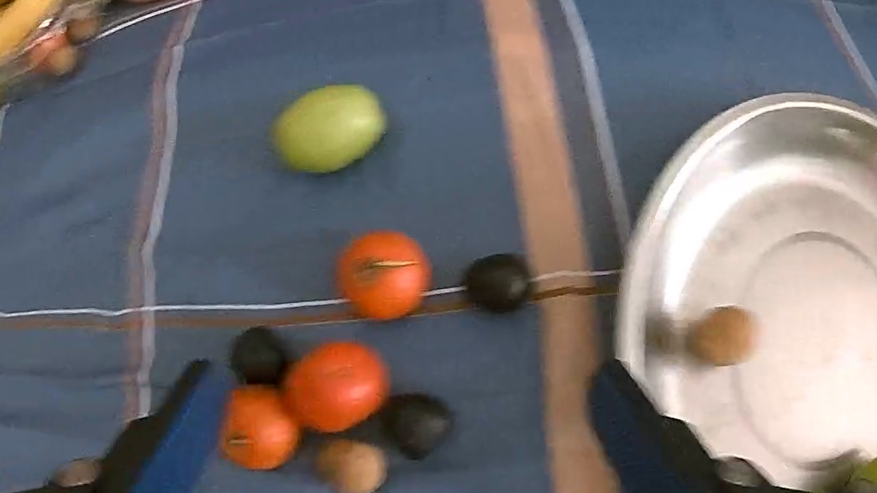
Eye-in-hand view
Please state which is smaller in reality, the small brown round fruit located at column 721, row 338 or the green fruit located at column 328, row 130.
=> The small brown round fruit
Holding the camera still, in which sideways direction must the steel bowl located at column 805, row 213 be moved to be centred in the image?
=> Left
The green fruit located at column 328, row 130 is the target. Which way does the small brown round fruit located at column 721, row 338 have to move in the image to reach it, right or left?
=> Left
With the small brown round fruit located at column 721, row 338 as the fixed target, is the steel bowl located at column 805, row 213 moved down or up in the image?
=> Down
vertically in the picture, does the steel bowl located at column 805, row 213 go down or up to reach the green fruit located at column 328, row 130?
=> Up
